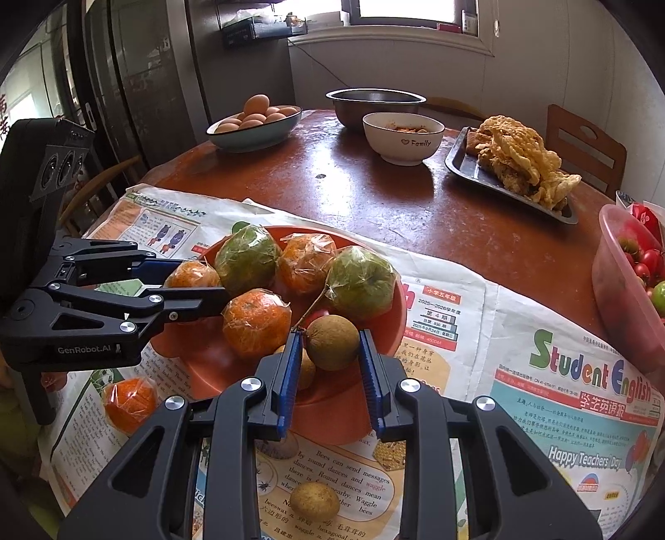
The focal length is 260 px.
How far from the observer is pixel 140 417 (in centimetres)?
10.1

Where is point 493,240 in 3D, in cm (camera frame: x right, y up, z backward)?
(16.3, 3.4, -21.2)

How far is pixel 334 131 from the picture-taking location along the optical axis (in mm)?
432

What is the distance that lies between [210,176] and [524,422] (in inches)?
18.22

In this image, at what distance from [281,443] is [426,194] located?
0.902 feet

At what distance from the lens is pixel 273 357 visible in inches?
3.84

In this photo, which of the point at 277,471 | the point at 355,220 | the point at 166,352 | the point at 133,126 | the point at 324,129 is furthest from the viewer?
the point at 133,126

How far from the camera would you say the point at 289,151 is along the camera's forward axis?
0.375 meters

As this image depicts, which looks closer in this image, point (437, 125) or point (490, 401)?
point (490, 401)

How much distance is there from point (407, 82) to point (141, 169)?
122.5cm

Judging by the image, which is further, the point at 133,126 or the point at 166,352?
the point at 133,126

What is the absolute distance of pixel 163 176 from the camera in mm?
388

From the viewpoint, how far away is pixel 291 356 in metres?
0.099

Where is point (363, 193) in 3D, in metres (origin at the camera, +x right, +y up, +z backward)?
(0.038, 0.091, -0.274)

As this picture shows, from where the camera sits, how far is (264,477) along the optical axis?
104 mm

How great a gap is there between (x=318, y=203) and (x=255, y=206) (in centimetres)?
6.7

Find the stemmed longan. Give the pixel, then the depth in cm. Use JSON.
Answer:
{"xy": [333, 343], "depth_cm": 10.7}

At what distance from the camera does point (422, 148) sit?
275 millimetres
